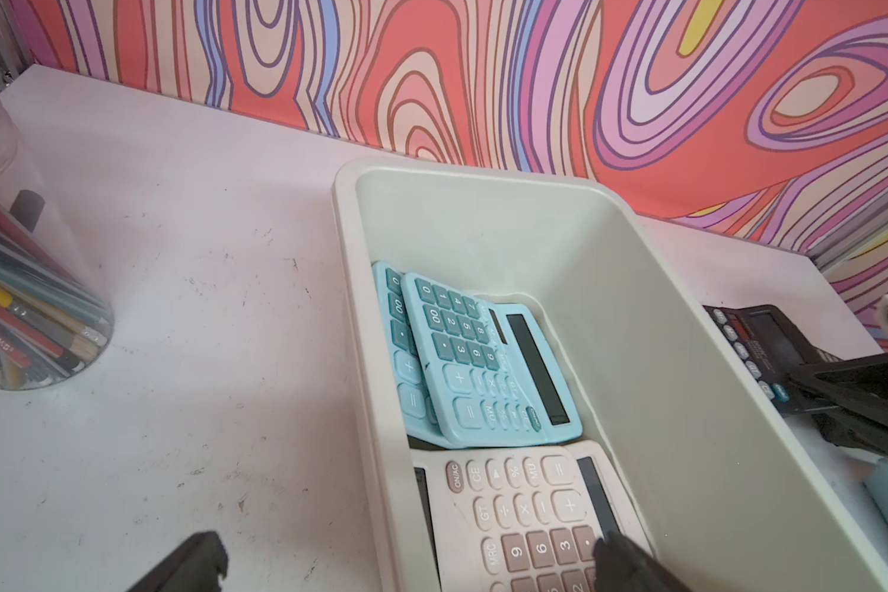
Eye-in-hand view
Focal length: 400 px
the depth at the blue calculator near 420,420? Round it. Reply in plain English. The blue calculator near 420,420 has a depth from the camera of 0.24 m.
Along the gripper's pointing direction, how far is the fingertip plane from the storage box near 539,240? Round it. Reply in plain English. The forward offset of the storage box from the gripper's fingertips along the approach axis is 0.25 m.
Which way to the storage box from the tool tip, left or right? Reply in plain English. To center on the storage box, the arm must translate right.
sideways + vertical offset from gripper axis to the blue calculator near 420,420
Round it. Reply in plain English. Aligning the claw with the blue calculator near 420,420 in the tool frame takes 0.01 m right and 0.06 m down.
